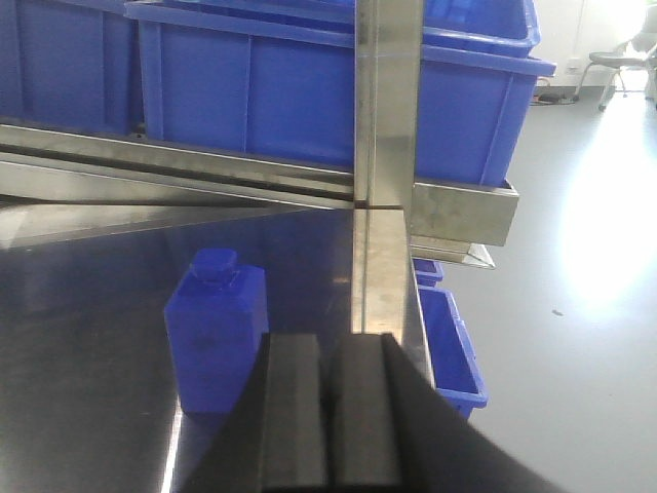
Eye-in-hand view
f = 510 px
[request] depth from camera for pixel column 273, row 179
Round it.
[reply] 60 cm from the camera.
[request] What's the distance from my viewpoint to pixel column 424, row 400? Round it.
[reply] Roughly 9 cm from the viewpoint.
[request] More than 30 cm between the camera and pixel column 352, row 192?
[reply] Yes.
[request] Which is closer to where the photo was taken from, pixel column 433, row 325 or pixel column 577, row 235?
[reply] Pixel column 433, row 325.
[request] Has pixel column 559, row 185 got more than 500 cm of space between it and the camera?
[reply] No.
